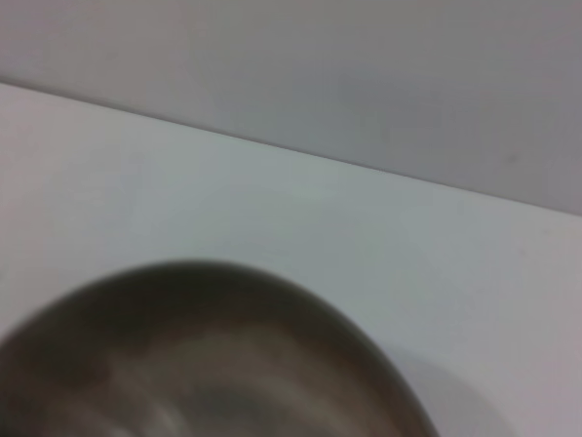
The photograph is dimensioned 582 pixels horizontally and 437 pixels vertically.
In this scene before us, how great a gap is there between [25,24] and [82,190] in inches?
5.79

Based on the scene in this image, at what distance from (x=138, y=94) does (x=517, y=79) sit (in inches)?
11.96

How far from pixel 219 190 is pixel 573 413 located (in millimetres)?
275

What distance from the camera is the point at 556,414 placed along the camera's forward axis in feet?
1.017

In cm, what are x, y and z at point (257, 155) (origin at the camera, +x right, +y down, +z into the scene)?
(-2.6, -5.0, 46.8)

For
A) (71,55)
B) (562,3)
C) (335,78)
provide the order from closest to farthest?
(562,3) < (335,78) < (71,55)

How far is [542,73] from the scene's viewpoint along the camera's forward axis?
0.323m

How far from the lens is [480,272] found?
373mm

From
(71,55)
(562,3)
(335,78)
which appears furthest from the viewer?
(71,55)

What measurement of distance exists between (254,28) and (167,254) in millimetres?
164

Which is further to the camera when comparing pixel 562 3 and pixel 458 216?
pixel 458 216

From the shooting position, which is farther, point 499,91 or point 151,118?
point 151,118

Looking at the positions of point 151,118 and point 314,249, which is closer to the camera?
point 314,249

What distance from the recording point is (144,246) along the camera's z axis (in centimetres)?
42.2

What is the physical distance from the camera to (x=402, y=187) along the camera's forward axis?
0.430m

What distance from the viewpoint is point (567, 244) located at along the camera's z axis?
37.7 cm

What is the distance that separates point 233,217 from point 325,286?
0.302ft

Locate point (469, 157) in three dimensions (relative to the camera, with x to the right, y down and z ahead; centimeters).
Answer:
(11.9, -4.1, 39.3)

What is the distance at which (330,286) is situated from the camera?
38.3 cm

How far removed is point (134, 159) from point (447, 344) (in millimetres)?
286

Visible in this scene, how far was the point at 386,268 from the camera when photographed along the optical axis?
387 mm

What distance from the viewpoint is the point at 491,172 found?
393 millimetres

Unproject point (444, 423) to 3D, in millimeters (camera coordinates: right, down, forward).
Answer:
(82, 110, 316)
